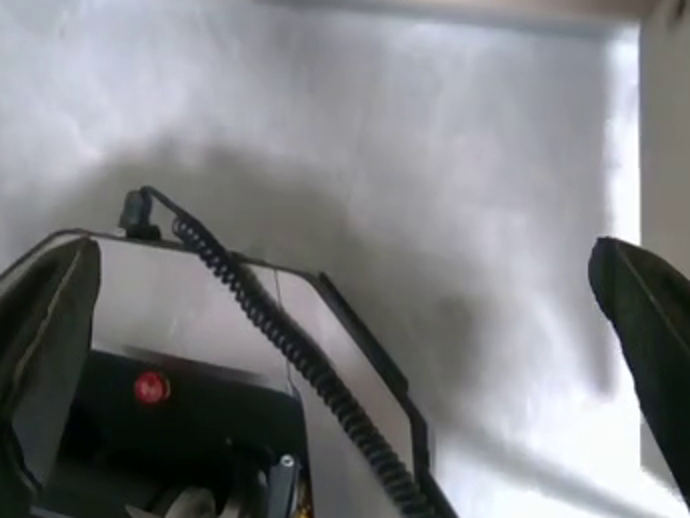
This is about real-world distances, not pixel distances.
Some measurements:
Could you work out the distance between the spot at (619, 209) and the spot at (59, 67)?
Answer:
roughly 686 mm
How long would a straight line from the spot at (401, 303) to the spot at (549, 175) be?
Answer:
~208 mm
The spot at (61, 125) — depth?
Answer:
Roughly 807 mm from the viewpoint.
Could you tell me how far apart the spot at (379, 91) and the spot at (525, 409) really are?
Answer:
About 382 mm, straight-line.
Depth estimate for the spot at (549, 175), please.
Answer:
It's roughly 712 mm from the lens.
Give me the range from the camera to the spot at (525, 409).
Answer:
It's 691 mm away.
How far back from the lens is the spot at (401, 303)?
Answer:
Close to 723 mm.
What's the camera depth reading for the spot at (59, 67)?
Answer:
I'd estimate 814 mm.
